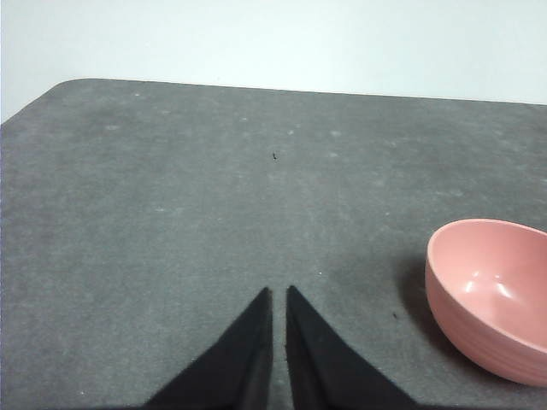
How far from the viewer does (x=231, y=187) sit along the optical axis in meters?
0.405

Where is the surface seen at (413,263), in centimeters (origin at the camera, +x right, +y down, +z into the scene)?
(11.2, 4.9, 32.7)

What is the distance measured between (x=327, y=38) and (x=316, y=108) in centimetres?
12.9

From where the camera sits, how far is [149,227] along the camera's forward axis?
336 mm

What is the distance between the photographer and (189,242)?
325mm

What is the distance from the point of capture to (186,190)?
391 mm

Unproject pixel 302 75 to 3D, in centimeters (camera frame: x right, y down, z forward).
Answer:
(4.1, -23.2, 69.2)

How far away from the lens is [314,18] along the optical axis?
0.641m

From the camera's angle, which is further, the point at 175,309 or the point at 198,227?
the point at 198,227

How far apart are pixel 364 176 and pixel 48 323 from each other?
1.108 ft

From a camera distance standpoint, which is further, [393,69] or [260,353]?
[393,69]

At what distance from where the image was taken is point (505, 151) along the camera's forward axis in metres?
0.547

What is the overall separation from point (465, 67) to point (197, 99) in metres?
0.482

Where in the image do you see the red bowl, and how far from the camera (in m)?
(492, 295), 0.289 m

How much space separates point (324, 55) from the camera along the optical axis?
67.6 cm

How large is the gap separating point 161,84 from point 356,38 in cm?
34.4

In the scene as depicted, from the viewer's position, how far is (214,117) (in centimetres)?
56.4
